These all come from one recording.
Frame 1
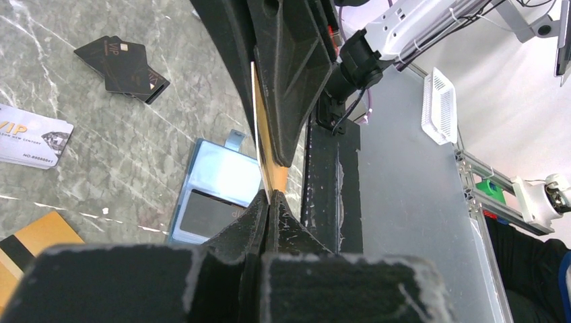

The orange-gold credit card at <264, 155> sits 0.15 m from the camera.
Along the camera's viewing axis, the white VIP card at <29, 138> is 0.30 m out.
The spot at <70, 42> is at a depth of 0.37 m.
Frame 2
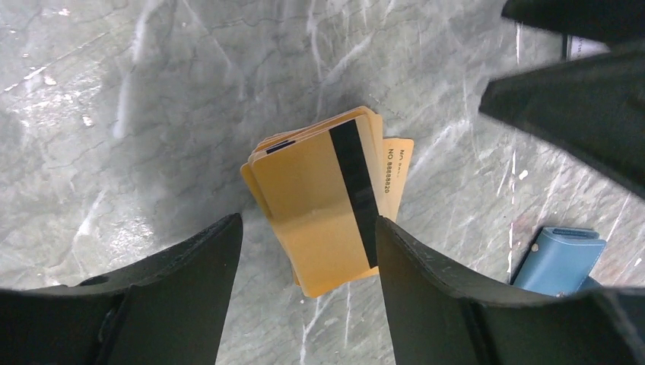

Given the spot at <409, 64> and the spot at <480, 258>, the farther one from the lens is the spot at <480, 258>.
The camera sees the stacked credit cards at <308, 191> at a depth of 0.15 m.
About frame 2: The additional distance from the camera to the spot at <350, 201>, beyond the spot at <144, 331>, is 0.09 m.
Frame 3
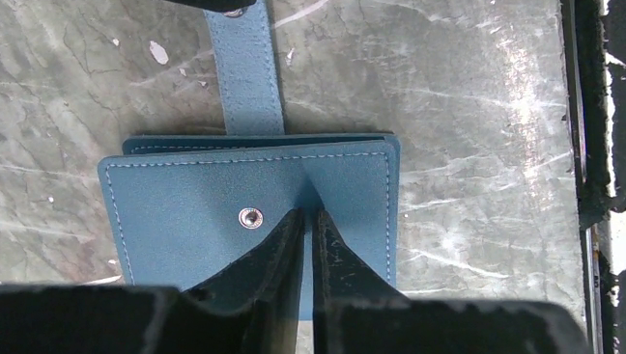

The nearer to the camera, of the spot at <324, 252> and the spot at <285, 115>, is the spot at <324, 252>.
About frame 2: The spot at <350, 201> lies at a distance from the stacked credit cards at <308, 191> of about 0.02 m.
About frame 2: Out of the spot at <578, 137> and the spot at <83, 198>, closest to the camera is the spot at <578, 137>.
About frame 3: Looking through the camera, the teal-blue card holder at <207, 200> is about 0.15 m away.
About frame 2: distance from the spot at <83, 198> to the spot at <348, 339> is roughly 0.18 m
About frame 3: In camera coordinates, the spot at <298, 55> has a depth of 0.14 m.
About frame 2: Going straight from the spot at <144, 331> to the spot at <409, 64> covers 0.15 m.
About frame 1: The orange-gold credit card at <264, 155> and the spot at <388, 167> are 0.54 m apart.
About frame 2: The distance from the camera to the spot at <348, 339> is 0.22 m.
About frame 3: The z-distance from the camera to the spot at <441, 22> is 0.13 m.
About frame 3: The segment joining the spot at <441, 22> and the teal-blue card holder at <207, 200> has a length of 0.10 m.
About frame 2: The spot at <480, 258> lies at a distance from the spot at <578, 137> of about 0.16 m.
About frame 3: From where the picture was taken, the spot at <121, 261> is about 0.16 m away.
